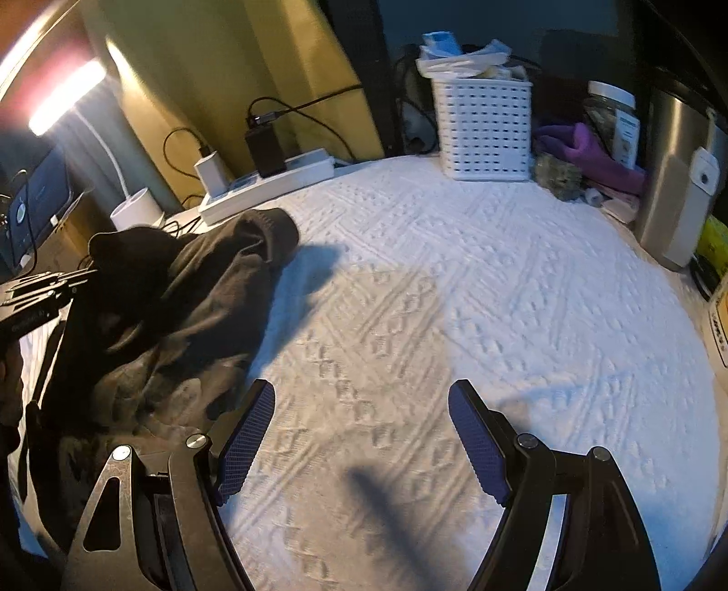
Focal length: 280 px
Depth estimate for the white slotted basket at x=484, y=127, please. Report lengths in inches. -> around 8.3 in
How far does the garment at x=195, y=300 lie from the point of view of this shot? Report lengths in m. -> around 0.183 m
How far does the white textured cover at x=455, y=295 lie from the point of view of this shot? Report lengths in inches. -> around 6.7 in
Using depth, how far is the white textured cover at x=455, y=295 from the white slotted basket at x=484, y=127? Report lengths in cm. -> around 18.4 cm
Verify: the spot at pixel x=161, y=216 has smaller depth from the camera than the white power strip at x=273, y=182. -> no
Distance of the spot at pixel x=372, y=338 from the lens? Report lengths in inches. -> around 6.5 in
